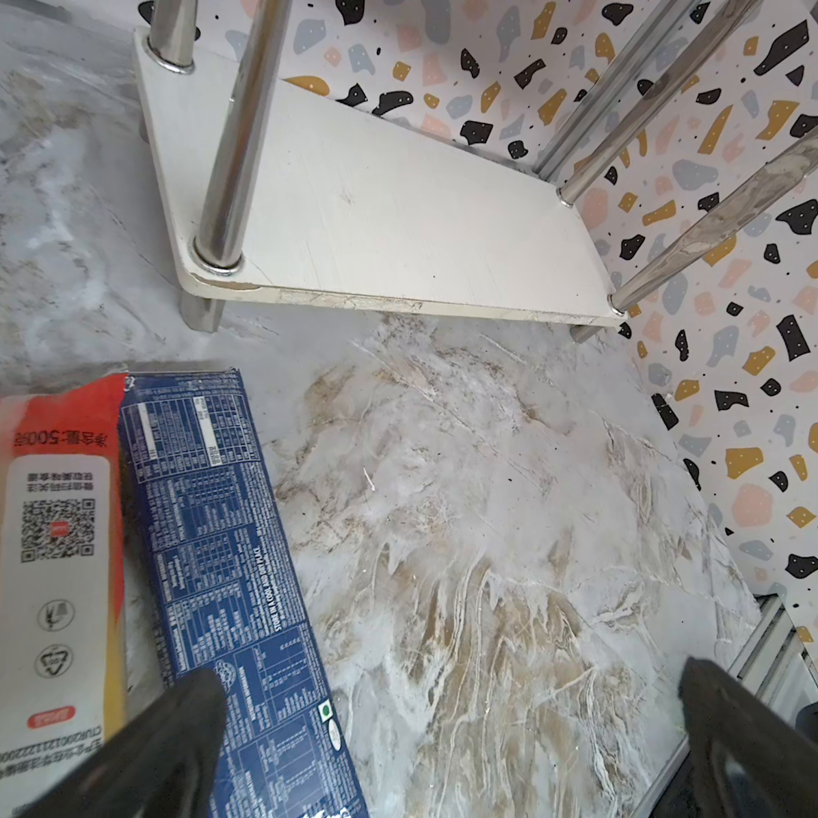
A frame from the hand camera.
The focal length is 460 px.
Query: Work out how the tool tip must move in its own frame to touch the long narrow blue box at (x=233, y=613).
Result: Move 11.2 cm left, 9.8 cm down and 11.4 cm forward.
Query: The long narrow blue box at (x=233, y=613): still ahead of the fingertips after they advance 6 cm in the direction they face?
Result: Yes.
